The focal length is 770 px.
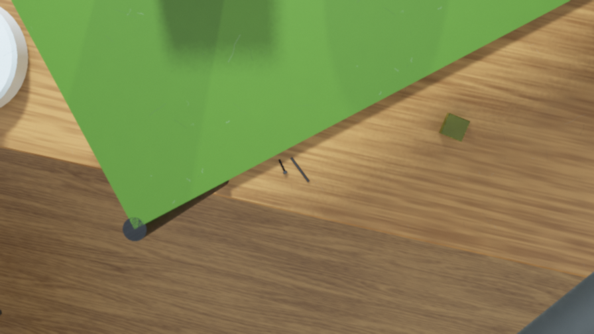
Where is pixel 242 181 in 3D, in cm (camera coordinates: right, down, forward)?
(-6.1, 1.7, 85.4)

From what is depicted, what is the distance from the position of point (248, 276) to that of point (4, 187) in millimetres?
521

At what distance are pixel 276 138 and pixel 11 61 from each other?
43.7 cm

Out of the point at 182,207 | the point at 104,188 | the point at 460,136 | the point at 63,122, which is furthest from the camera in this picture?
the point at 104,188

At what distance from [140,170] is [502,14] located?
0.861ft

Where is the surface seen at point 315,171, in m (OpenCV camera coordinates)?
(0.021, 0.005, 0.846)

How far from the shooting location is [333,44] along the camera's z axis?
510 millimetres

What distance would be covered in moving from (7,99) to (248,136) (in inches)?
17.54

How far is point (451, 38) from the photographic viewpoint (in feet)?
1.65

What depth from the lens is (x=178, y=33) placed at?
20.40 inches

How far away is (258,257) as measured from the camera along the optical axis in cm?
151.0

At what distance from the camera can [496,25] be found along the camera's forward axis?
1.638ft

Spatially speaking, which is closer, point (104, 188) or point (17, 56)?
point (17, 56)

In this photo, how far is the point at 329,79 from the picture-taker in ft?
1.68

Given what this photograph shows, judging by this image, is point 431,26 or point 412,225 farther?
point 412,225

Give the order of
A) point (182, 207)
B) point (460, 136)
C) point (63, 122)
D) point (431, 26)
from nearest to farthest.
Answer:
point (431, 26) → point (182, 207) → point (460, 136) → point (63, 122)

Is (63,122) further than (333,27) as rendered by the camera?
Yes

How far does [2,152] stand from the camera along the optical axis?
1537mm

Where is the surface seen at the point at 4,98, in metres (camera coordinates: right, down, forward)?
(-0.321, -0.075, 0.846)

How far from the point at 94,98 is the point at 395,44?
207mm

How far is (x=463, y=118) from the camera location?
2.713 ft

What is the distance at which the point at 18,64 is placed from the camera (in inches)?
33.00

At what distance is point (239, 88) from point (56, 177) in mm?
1107
